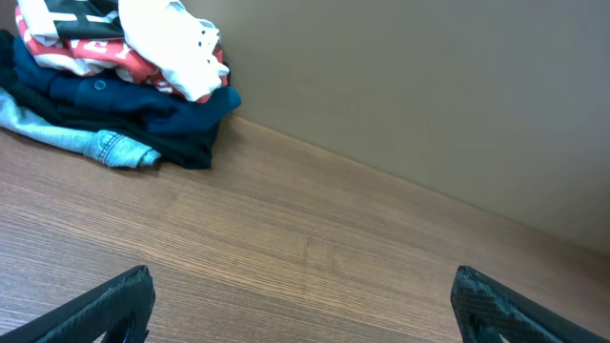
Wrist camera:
<question>Estimate the straight-line distance from the gripper tips to the cloth at (105, 146). In centimetres, please.</question>
<answer>34</answer>
